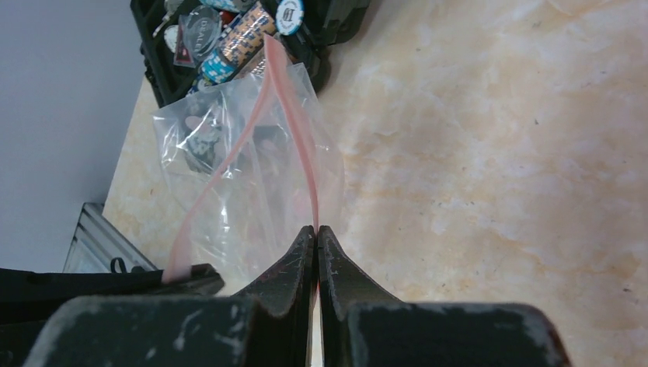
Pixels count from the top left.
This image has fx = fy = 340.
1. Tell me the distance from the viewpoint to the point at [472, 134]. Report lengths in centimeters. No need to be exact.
The camera is 30 cm from the point at [472, 134].
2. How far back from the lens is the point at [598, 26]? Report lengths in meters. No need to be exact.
About 0.26 m.
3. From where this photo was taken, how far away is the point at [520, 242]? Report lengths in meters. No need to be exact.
Its depth is about 0.28 m.
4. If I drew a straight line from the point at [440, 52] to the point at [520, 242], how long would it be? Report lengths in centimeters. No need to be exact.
It comes to 19 cm.
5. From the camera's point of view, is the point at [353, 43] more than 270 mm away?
Yes
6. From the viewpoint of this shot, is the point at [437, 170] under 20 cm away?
No
